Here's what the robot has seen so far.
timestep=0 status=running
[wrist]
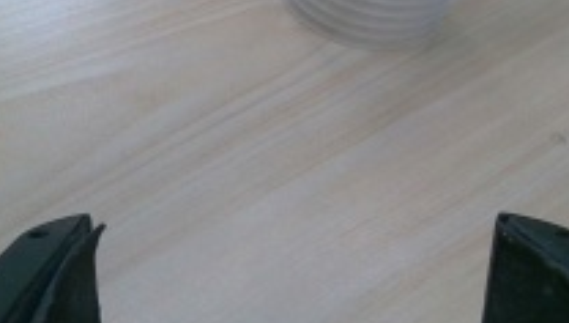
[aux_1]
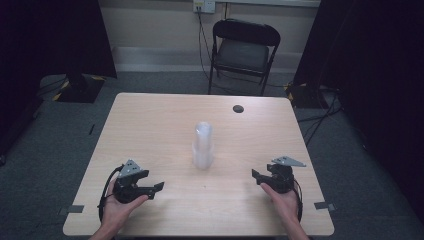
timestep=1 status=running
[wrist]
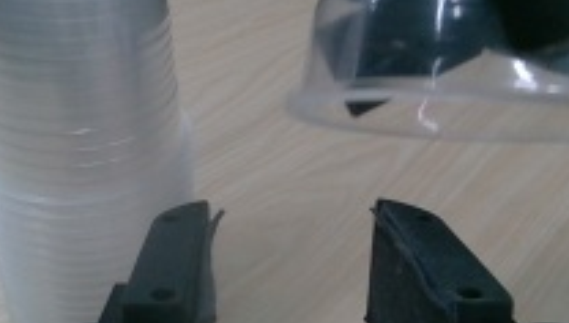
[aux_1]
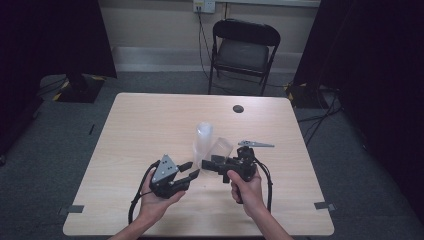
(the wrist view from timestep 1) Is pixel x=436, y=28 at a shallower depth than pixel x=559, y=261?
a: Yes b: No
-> a
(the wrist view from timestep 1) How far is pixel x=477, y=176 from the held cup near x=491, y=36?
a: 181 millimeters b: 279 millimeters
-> b
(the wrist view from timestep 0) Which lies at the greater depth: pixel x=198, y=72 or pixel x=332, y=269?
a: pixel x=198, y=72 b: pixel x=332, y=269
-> a
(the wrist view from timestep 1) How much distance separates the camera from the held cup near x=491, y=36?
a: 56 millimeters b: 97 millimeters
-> b
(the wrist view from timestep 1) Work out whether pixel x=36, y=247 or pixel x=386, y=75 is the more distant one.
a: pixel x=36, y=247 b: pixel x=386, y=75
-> a
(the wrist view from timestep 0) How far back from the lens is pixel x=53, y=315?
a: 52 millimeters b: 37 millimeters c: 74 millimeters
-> c
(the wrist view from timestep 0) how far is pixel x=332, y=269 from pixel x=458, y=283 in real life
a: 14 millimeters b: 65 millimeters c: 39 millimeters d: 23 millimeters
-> c
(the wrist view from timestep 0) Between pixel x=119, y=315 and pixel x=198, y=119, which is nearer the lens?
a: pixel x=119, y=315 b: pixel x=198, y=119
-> a
